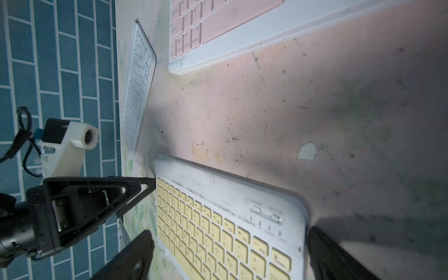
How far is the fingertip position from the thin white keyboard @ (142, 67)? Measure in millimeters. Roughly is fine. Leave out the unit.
332
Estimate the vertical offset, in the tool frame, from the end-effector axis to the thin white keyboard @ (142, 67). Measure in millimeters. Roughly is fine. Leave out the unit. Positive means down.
-77
